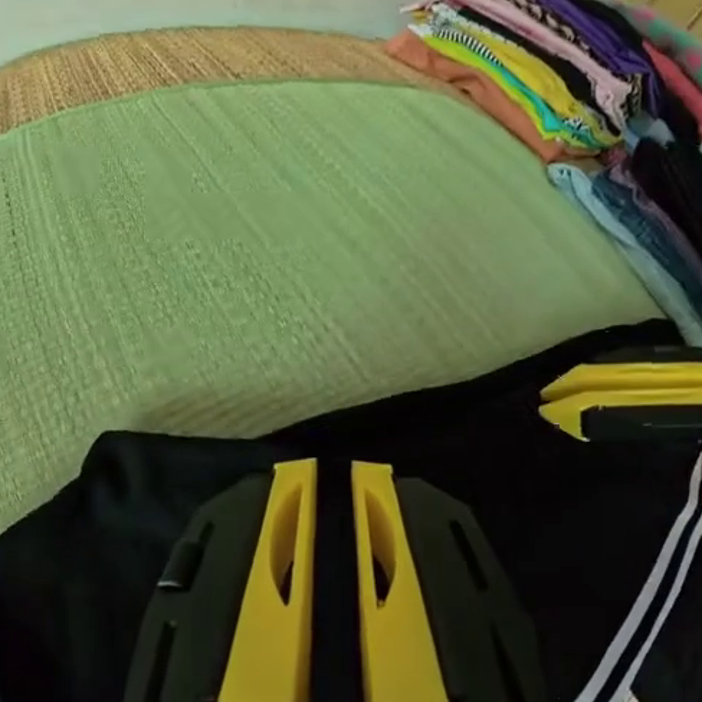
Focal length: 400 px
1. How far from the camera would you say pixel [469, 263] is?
about 620 millimetres
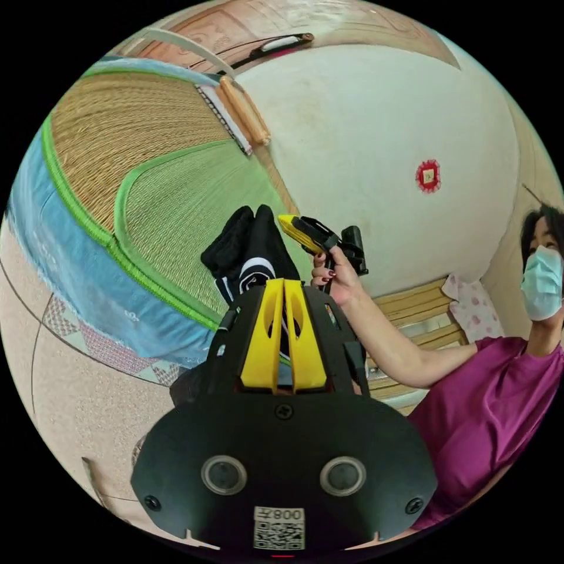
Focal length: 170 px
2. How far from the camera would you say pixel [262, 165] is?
about 1046 millimetres
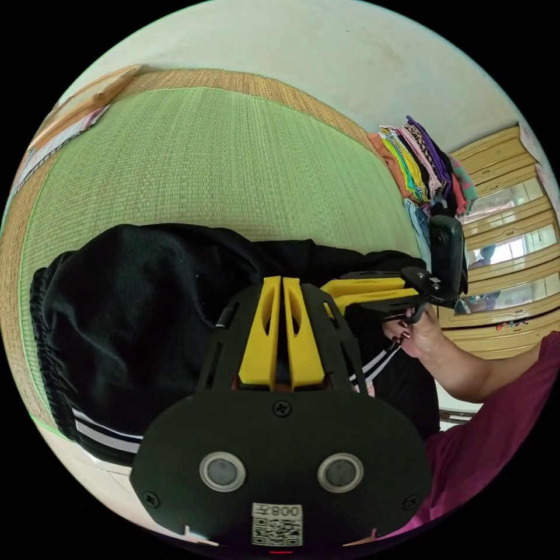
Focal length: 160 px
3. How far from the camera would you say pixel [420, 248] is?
about 892 millimetres
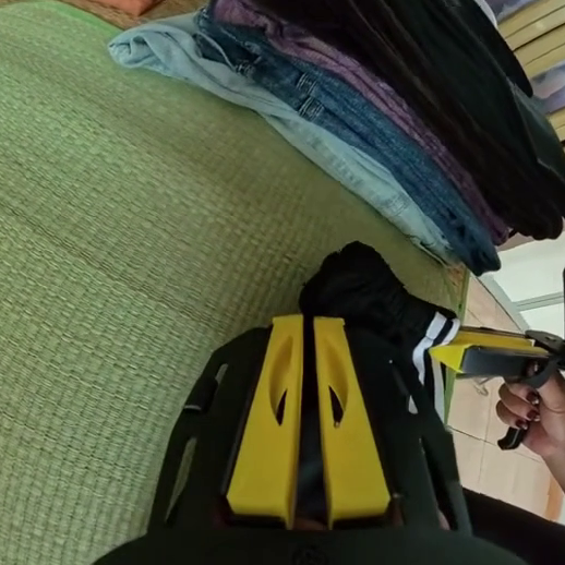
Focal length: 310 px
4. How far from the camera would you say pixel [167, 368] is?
about 304 millimetres
